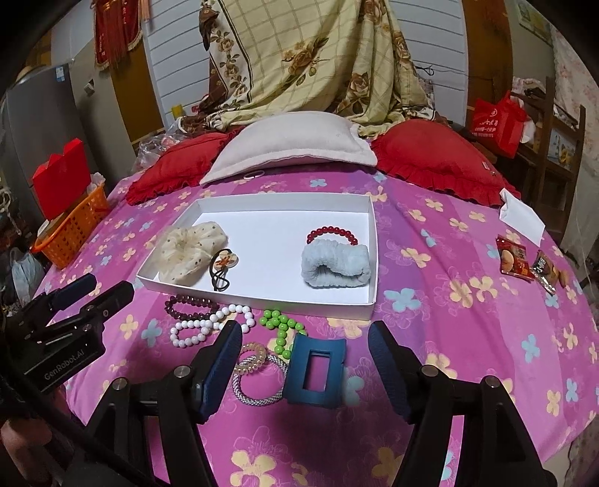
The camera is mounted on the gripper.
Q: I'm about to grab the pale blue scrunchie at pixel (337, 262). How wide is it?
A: 7.6 cm.
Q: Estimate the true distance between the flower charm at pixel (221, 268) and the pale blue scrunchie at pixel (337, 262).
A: 16.0 cm.
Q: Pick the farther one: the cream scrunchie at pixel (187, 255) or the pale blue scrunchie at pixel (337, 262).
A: The cream scrunchie.
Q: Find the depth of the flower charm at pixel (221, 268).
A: 30.6 cm.
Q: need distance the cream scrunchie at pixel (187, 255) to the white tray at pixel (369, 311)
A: 25.6 cm.
